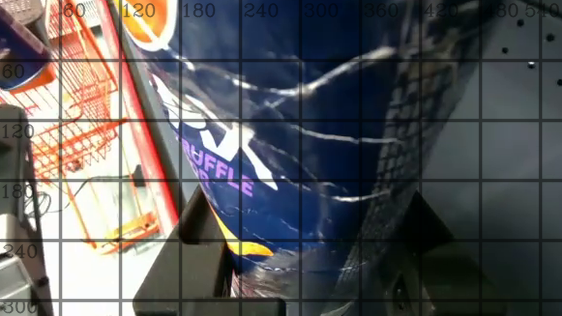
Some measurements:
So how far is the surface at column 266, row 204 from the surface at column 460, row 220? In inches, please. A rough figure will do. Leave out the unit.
8

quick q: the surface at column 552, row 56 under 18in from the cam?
Yes.

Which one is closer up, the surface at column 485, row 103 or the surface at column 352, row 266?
surface at column 352, row 266

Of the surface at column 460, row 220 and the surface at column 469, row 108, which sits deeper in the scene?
surface at column 469, row 108

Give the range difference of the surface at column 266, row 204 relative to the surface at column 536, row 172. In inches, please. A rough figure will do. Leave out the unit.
-7

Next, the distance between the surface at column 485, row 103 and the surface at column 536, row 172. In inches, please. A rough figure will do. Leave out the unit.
3

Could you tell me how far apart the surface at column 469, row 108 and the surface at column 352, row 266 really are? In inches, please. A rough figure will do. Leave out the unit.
10

